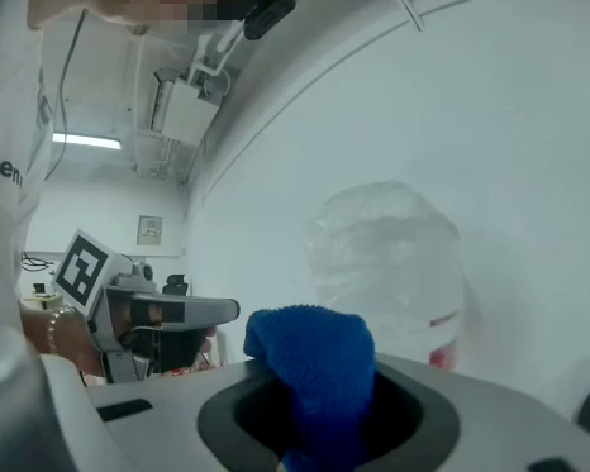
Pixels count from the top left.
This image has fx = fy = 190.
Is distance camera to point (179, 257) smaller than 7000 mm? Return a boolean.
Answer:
true
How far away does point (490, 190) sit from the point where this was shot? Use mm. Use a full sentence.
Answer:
Point (490, 190) sits 257 mm from the camera.
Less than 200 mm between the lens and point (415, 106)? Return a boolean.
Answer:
false
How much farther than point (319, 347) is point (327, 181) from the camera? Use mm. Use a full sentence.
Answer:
Depth-wise, point (327, 181) exceeds point (319, 347) by 573 mm.
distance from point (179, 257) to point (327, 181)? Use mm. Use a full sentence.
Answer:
The distance separating point (179, 257) and point (327, 181) is roughly 3818 mm.
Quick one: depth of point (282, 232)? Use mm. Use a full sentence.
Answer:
Relative to the camera, point (282, 232) sits at a depth of 824 mm.
